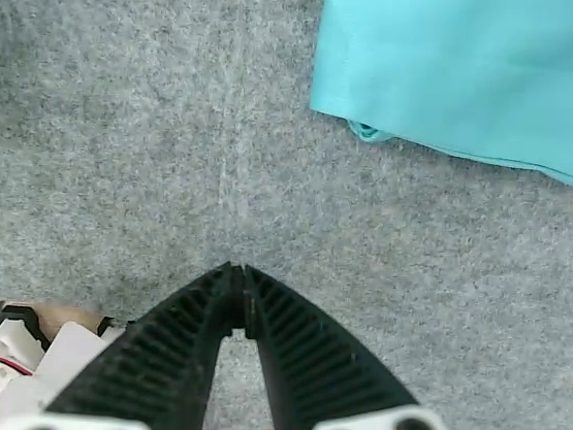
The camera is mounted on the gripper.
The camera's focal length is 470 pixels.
Prompt: Guess how far the table at (92, 121) is from the lens. Answer in cm. Digits only.
Response: 22.1

Prompt: Let me know the depth of the point at (178, 211). Answer in cm. Digits only.
Response: 23.9

Prompt: Q: distance between the point at (530, 414) and the table at (92, 121)? Answer in cm. Digits only.
Response: 31.7

Prompt: Does the point at (201, 85) lie farther from the camera than the point at (141, 421)? (Y/N)
Response: Y

Prompt: How far from the camera would you say the point at (160, 65) is? Answer in cm. Digits only.
Response: 21.4

Prompt: What distance is the point at (378, 180) from the camera at? Answer in cm. Digits only.
Response: 24.3

Prompt: Looking at this photo, what's the depth of the point at (70, 392)? Answer in cm. Digits only.
Response: 8.5

Prompt: Straight-line distance, the point at (378, 180) to the point at (70, 392)? Answer in cm. Digits only.
Response: 18.7

